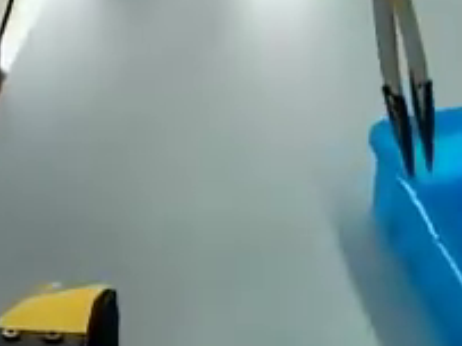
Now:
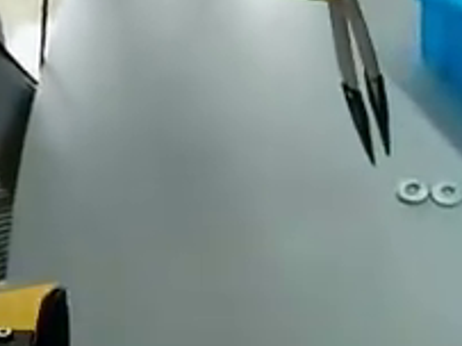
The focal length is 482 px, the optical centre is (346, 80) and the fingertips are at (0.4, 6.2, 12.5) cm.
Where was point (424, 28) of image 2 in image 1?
[377, 180]
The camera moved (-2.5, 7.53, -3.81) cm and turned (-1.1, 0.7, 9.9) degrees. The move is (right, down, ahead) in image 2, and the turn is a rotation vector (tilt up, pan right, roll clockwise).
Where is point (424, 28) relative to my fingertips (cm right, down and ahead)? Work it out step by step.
Match in image 1: (377, 180)
Lens distortion: small
Corrected for the turn = (377, 180) rotated by (1.1, -0.7, -9.9) degrees = (387, 164)
Parallax in y = 164 - 28 = 136 px
Pixels from centre = 164 - 80 = 84 px
Depth = (focal length * move down - pixels from centre * move ahead) / parallax = (482 * 7.53 - 84 * (-3.81)) / 136 = (3629.46 - (-320.04)) / 136 = 3949.5 / 136 = 29.0 cm
Right of the camera = (x - centre x) * depth / focal length = (424 - 346) * 29.0 / 482 = 4.7 cm
Down from the camera = (y - centre y) * depth / focal length = (28 - 80) * 29.0 / 482 = -3.1 cm
From the fingertips = (right, down, depth) - fingertips = (4.7, -3.1, 29.0) - (0.4, 6.2, 12.5) = (4.3, -9.3, 16.5) cm
Between the fingers? no
